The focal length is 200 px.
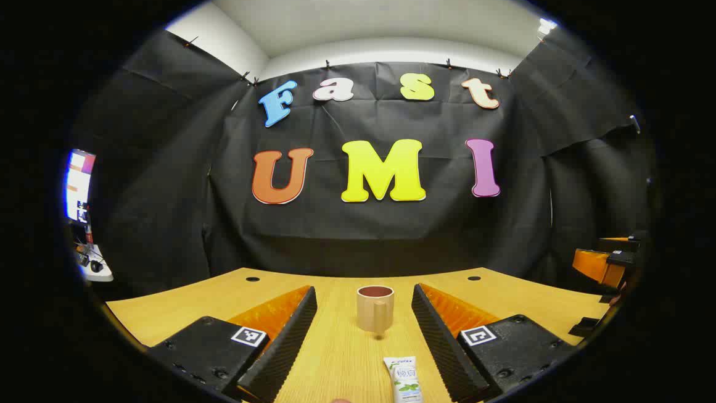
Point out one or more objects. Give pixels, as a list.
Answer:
- wooden desktop (345,358)
- beige cup (375,308)
- white toothpaste tube (405,385)

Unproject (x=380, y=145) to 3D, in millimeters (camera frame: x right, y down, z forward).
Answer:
(97, -282, 846)

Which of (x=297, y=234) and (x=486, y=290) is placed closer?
(x=486, y=290)

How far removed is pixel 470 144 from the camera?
77.3 centimetres

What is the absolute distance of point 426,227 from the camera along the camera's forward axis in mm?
765

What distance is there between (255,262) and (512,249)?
1.202m

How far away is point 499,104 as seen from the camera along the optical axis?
0.774 m

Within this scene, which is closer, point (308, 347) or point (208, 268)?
point (308, 347)

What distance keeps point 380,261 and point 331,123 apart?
745 millimetres

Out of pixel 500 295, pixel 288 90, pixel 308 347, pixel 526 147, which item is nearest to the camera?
pixel 308 347

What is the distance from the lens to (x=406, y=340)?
0.276 meters

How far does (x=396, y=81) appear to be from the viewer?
0.894 meters

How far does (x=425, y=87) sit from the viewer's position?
899mm

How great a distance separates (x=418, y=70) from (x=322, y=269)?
52.27 inches

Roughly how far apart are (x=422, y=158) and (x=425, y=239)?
0.393 metres

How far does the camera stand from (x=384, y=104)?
885 millimetres

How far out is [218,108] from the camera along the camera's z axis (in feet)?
2.493

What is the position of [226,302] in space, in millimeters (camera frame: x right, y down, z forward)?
(-353, 297, 368)
